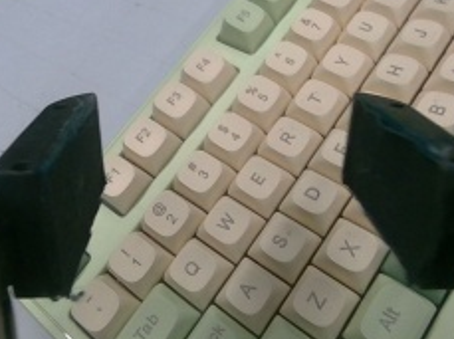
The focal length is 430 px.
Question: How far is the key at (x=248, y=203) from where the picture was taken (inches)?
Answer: Approximately 5.9 inches

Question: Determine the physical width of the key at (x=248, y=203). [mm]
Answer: Approximately 16 millimetres

